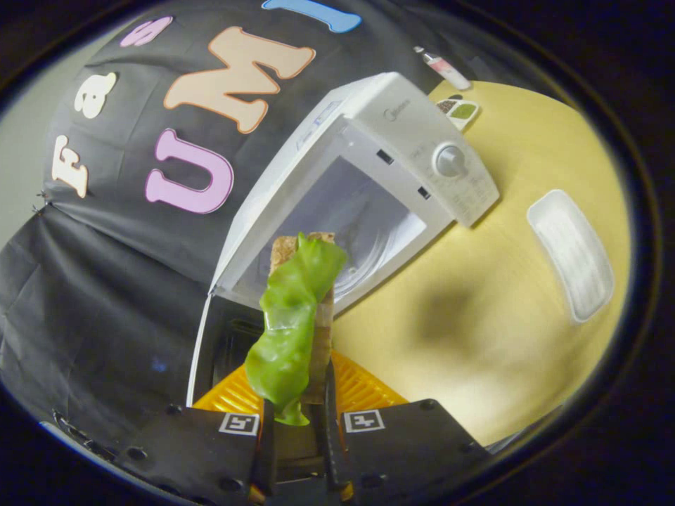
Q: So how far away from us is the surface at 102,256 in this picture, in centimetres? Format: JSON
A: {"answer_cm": 50.5}
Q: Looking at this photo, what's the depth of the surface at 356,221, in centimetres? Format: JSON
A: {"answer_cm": 47.3}
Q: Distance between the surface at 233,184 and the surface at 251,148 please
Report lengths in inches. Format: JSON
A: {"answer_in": 5.5}
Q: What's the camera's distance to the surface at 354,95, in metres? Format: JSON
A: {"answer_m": 0.190}
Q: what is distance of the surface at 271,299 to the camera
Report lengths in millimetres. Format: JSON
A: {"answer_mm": 105}
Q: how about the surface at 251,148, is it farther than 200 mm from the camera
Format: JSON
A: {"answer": true}
